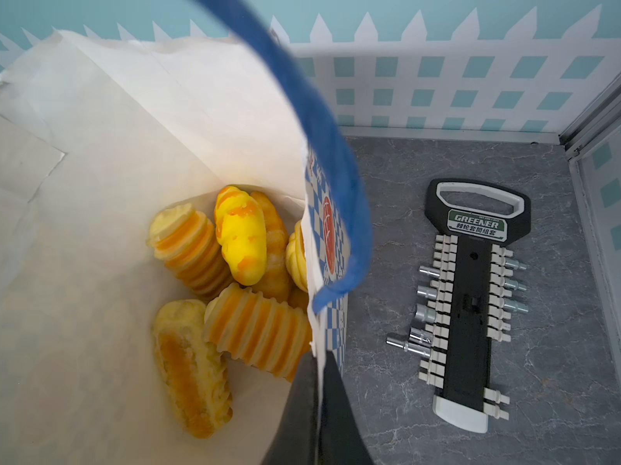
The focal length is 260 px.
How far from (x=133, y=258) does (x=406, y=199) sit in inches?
13.47

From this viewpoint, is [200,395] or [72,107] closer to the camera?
[72,107]

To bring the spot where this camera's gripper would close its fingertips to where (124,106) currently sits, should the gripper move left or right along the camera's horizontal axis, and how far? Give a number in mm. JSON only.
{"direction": "left", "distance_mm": 126}

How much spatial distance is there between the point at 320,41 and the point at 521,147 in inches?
13.07

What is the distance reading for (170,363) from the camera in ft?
0.864

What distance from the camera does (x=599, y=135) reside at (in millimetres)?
358

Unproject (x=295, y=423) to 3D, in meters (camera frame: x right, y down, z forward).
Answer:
(-0.004, 0.044, 0.065)

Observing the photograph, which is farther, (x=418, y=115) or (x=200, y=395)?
(x=418, y=115)

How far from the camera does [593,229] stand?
340 mm

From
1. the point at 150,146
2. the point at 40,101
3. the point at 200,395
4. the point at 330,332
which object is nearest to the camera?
the point at 330,332

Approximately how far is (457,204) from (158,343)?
0.387m

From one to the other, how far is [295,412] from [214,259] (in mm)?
228

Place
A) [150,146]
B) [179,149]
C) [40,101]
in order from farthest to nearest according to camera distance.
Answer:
[179,149]
[150,146]
[40,101]

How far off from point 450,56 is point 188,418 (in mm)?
496

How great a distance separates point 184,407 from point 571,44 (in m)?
0.568

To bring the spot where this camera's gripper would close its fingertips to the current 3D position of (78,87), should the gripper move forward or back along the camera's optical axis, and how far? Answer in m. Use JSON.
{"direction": "forward", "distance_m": 0.058}

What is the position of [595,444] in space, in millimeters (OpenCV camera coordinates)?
(288, 200, 262)

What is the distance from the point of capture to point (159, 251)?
25.5 cm

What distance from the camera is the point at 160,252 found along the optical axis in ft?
0.836

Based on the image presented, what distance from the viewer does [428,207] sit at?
35.9cm

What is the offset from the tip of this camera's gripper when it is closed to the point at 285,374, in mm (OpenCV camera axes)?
(-23, 68, 135)

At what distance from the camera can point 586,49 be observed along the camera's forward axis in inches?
11.48

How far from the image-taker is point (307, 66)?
0.379 metres

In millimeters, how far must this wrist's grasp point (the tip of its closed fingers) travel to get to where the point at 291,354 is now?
146

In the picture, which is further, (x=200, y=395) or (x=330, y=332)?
(x=200, y=395)

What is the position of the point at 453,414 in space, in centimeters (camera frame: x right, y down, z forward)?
(15.3, 18.0, 27.8)

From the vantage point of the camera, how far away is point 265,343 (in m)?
0.232
